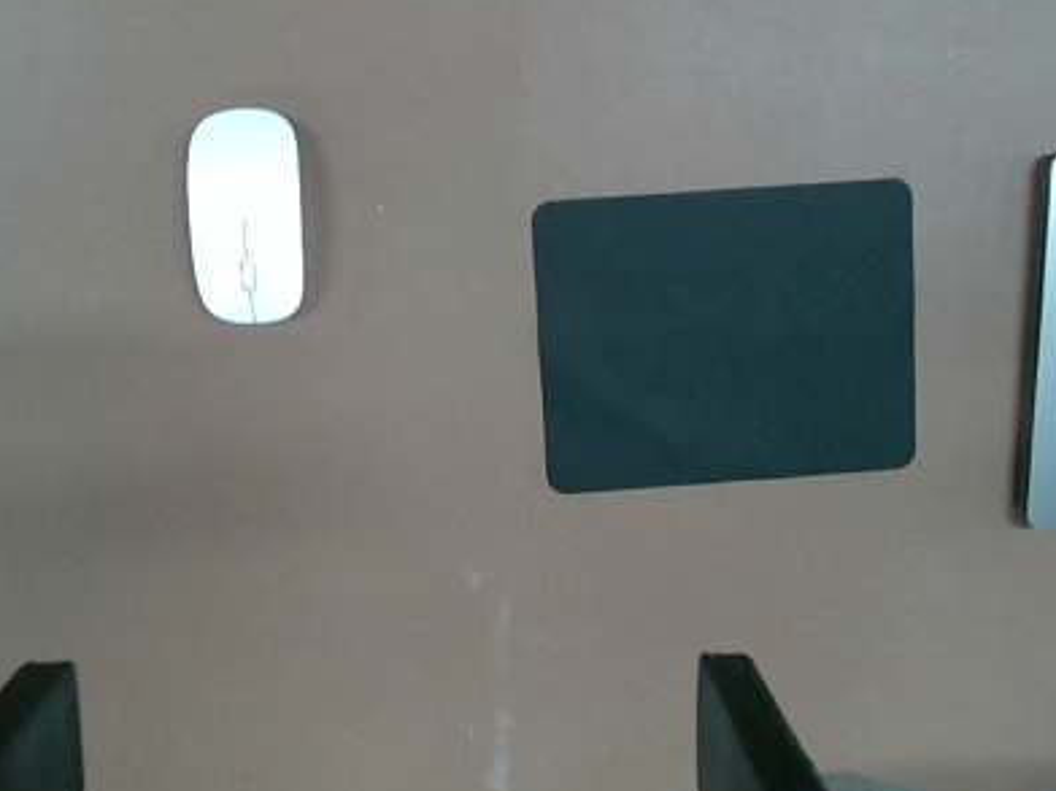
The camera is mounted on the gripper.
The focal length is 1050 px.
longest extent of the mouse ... 4.5 in
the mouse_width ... 2.3 in
